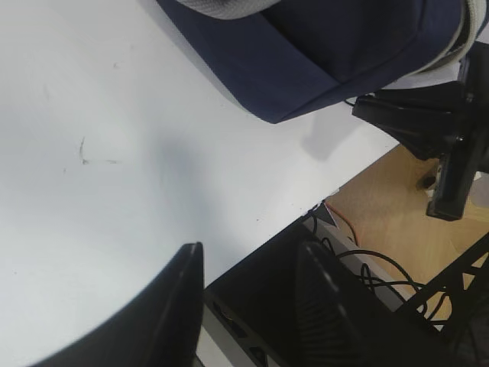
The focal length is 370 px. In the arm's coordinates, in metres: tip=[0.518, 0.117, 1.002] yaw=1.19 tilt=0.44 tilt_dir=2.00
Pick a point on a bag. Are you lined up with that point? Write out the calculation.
Bag: pixel (328, 53)
Going straight down, the gripper lands at: (171, 198)
Error right in the image ≈ 0.072 m
Error up in the image ≈ 0.097 m
Image right, in the arm's axes = (cos(yaw), sin(yaw)) = (cos(1.19), sin(1.19)) = (0.372, 0.928)
Image up, in the arm's axes = (-sin(yaw), cos(yaw)) = (-0.928, 0.372)
Move = error right × image right + error up × image up = 0.072 × (0.372, 0.928) + 0.097 × (-0.928, 0.372) = (-0.063, 0.103) m
Target = tip + move = (0.518, 0.117) + (-0.063, 0.103) = (0.455, 0.220) m
Length of the move = √((-0.063)² + 0.103²) = 0.121 m
Lined up (within 0.02 m)? 0.121 ≥ 0.02, so no
